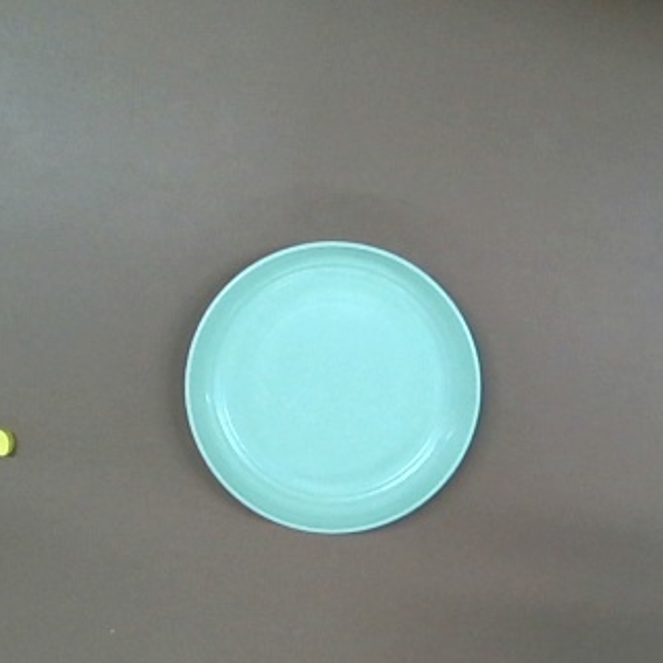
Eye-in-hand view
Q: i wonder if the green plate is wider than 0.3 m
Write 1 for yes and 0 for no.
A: 0
